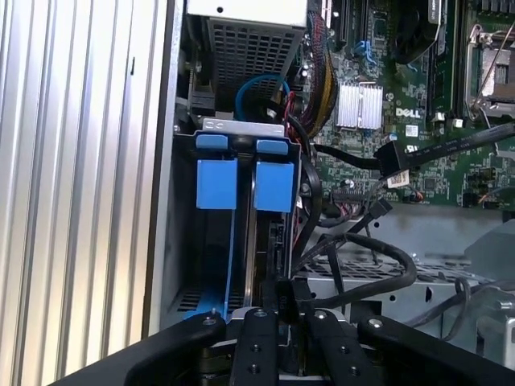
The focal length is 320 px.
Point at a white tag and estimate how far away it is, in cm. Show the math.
Position in the image: (397, 182)
Endpoints: (387, 183), (408, 177)
Apparent span = √((408 - 387)² + (183 - 177)²) = 22 px
Real span ≈ 2.1 cm
Distance from the camera = focal length × real span / apparent span = 320 × 2.1 / 22 = 30.5 cm
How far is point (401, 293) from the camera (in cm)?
23.7
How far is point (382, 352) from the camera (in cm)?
10.4
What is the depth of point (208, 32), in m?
0.174
